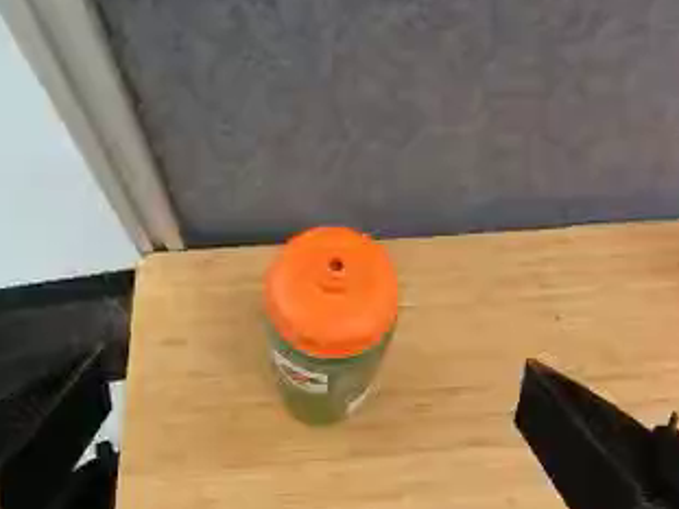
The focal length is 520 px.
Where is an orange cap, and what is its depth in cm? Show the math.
Pixel: (328, 287)
Endpoints: (265, 292), (396, 292)
Apparent size = 396 - 265 = 131 px
Actual size ≈ 6.5 cm
Distance from the camera = focal length · actual size / apparent size = 520 · 6.5 / 131 = 25.8 cm
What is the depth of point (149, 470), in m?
0.400
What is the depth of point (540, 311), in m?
0.470
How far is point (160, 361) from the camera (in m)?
0.441
